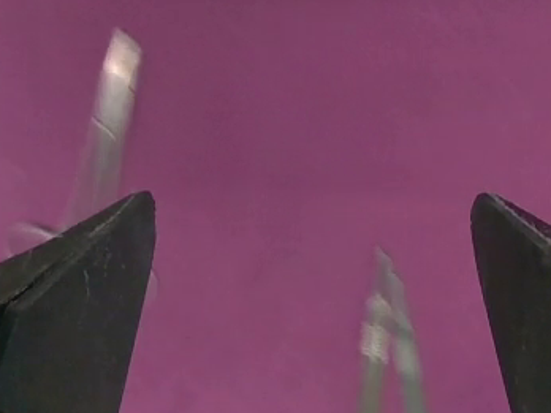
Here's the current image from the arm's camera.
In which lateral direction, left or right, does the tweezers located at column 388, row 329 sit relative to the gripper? right
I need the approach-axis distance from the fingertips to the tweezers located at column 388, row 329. 0.044 m
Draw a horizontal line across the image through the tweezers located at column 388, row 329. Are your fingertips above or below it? above
